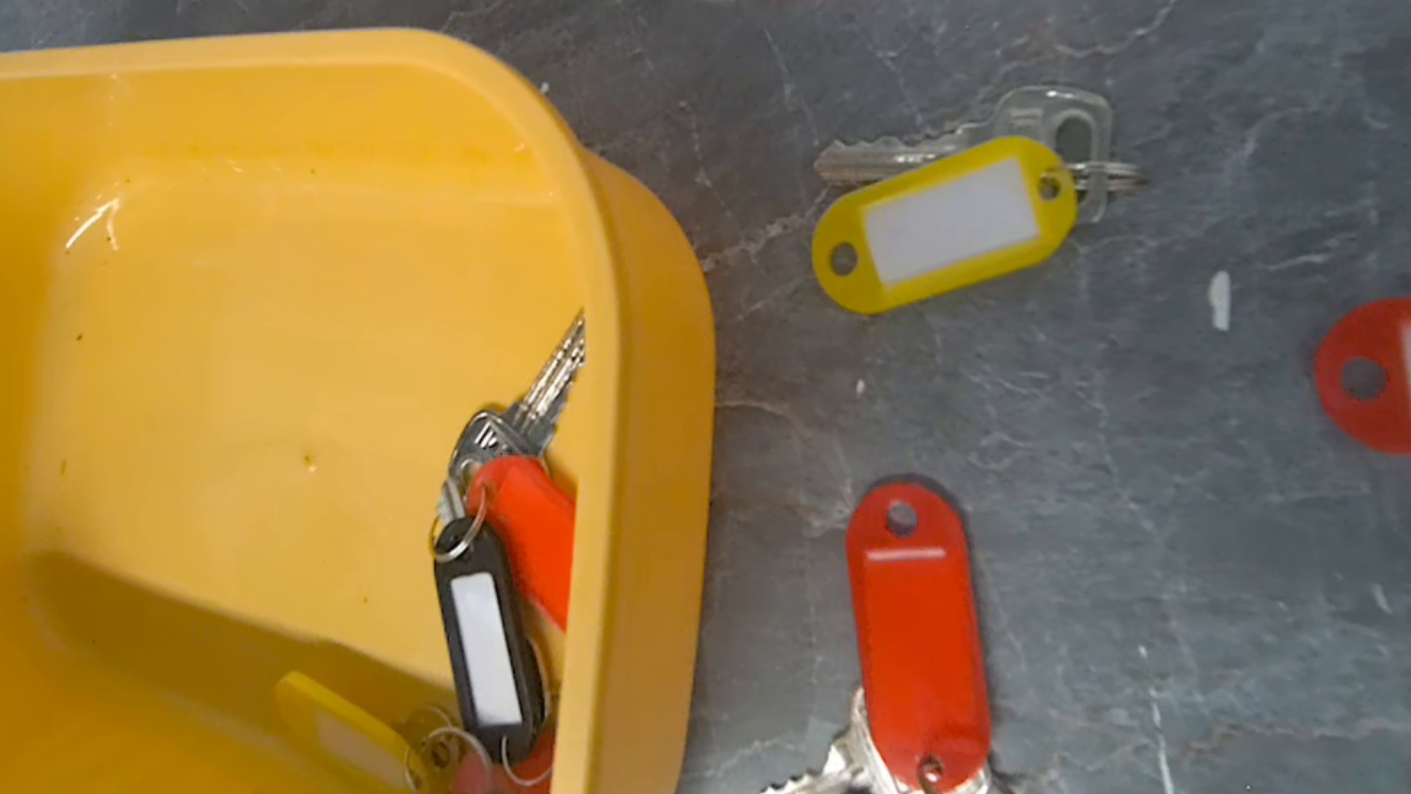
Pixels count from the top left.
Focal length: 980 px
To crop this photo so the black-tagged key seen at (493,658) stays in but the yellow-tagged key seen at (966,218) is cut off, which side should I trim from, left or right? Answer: right
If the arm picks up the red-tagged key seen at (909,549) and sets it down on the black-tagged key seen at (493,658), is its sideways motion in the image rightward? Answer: no
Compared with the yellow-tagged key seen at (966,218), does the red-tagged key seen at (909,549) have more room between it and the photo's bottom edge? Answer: no
